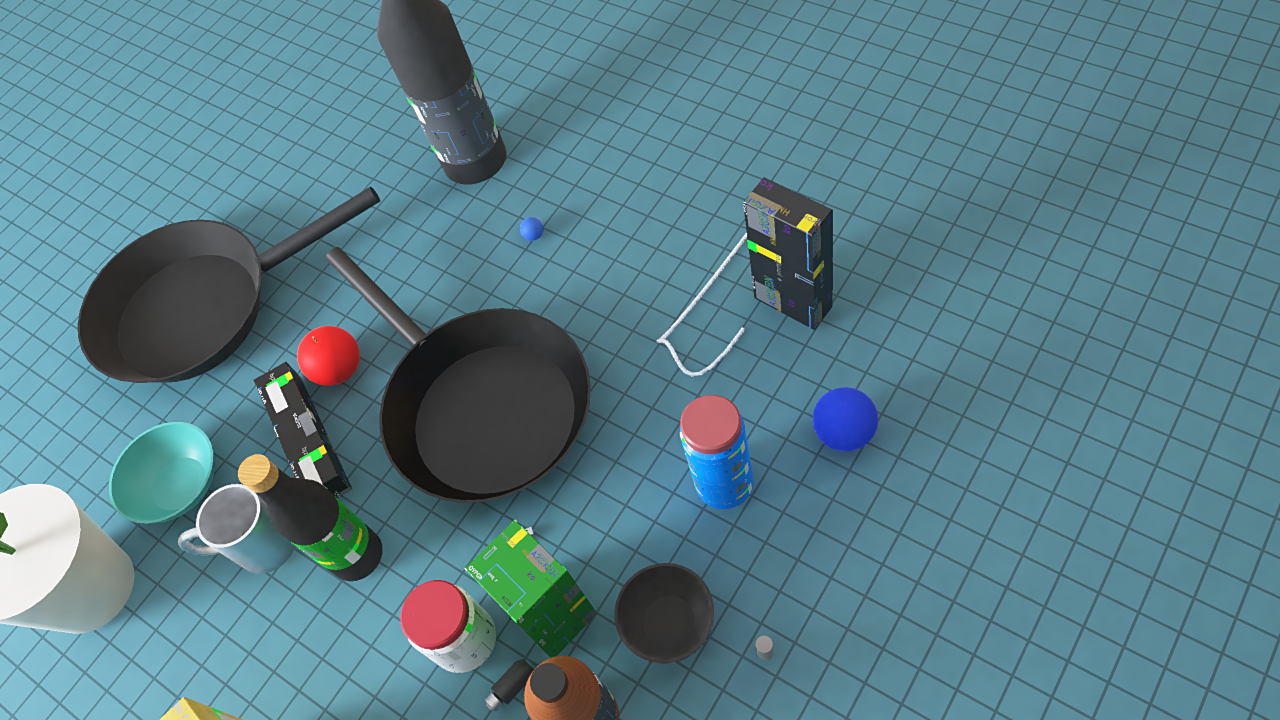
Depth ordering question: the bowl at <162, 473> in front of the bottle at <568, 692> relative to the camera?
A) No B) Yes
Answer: A)
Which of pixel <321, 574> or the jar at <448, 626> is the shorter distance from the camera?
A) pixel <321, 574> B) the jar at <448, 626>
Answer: B)
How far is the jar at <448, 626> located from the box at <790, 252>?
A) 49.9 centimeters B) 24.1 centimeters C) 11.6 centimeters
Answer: A)
